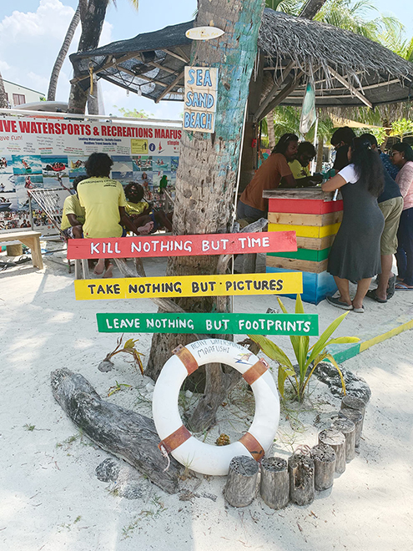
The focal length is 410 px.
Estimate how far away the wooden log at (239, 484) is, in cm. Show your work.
Edges: (245, 455), (237, 507)
Actual size ≈ 23.8 cm
Apparent size = √((245 − 237)² + (507 − 455)²) = 53 px
Distance = focal length × actual size / apparent size = 410 × 23.8 / 53 = 184.1 cm
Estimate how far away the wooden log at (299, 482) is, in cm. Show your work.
Edges: (300, 453), (301, 506)
Actual size ≈ 24.3 cm
Apparent size = √((301 − 300)² + (506 − 453)²) = 53 px
Distance = focal length × actual size / apparent size = 410 × 24.3 / 53 = 188.0 cm
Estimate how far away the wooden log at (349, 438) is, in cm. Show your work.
Edges: (334, 417), (352, 459)
Actual size ≈ 23.9 cm
Apparent size = √((352 − 334)² + (459 − 417)²) = 46 px
Distance = focal length × actual size / apparent size = 410 × 23.9 / 46 = 213.0 cm
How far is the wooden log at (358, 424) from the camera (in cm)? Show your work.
Edges: (341, 408), (359, 444)
Actual size ≈ 22.5 cm
Apparent size = √((359 − 341)² + (444 − 408)²) = 40 px
Distance = focal length × actual size / apparent size = 410 × 22.5 / 40 = 230.6 cm
